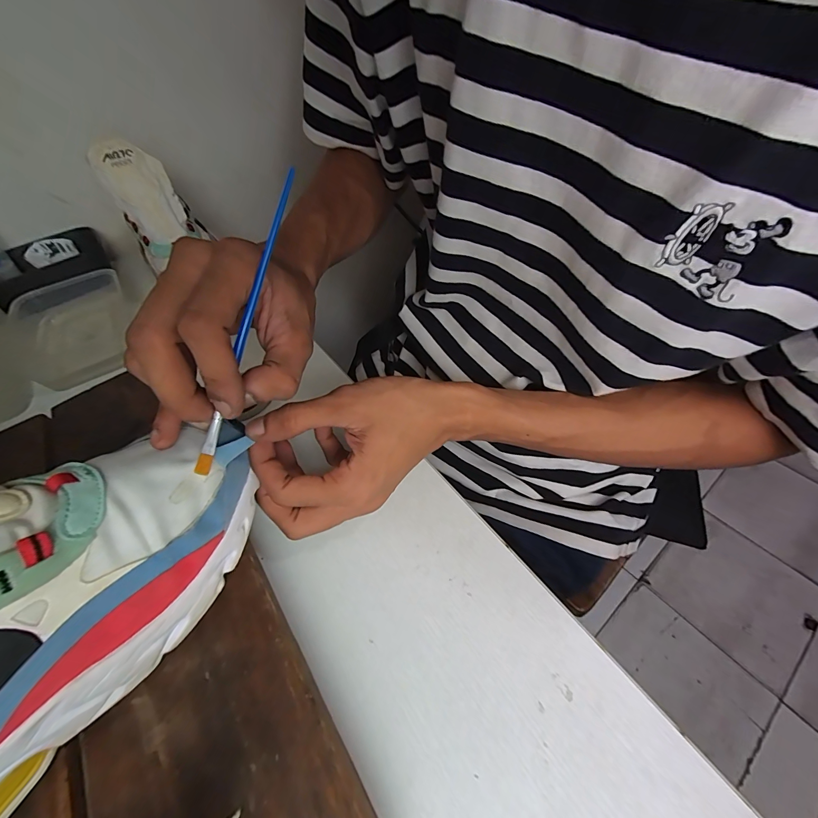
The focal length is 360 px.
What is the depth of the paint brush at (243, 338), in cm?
18.5
